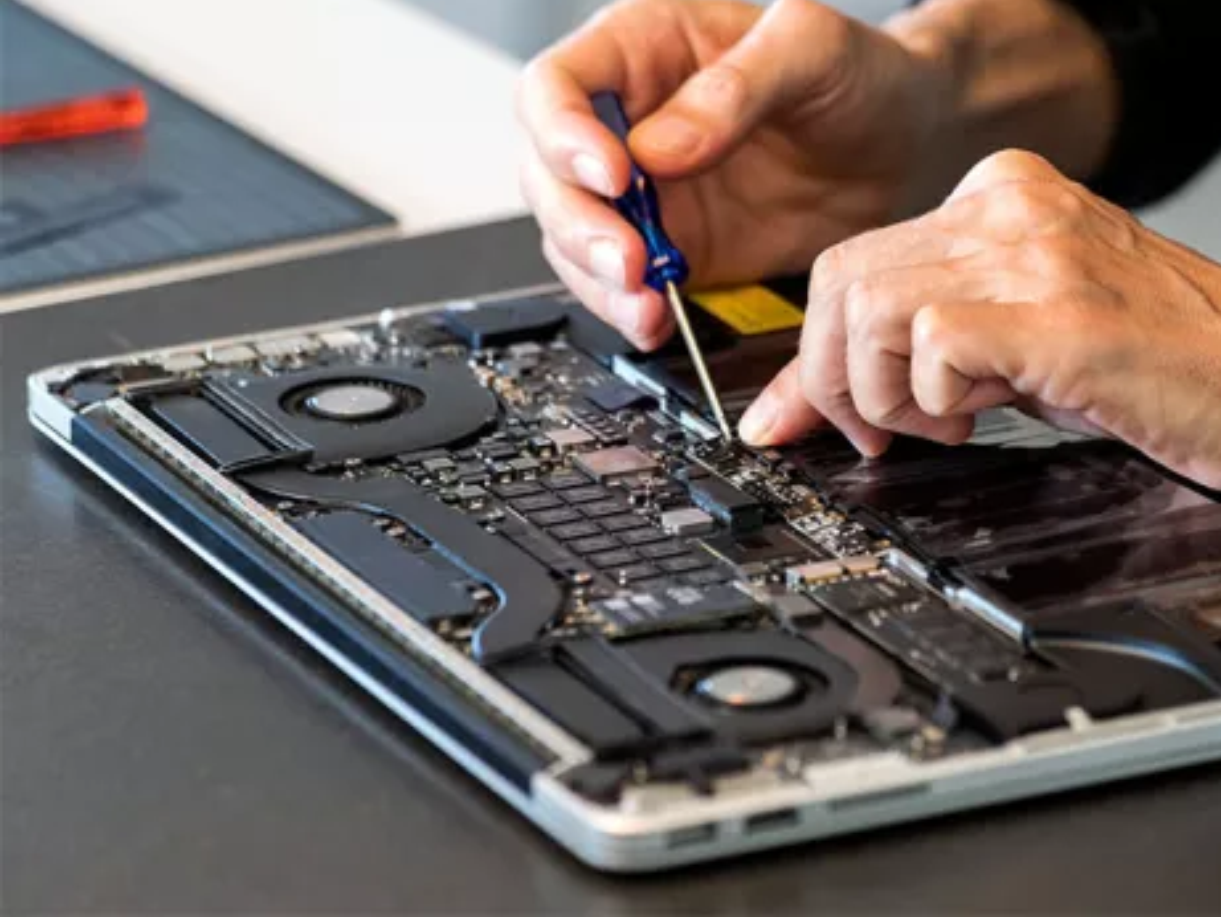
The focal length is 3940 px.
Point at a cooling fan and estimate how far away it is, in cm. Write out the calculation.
Location: (369, 406)
Edge pixels: (223, 396), (496, 409)
Apparent size = √((496 − 223)² + (409 − 396)²) = 273 px
True size ≈ 6.3 cm
Distance = focal length × true size ÷ apparent size = 3940 × 6.3 ÷ 273 = 90.9 cm
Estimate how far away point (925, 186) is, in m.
1.12
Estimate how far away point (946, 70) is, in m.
1.13
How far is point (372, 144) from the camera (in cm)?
121.3
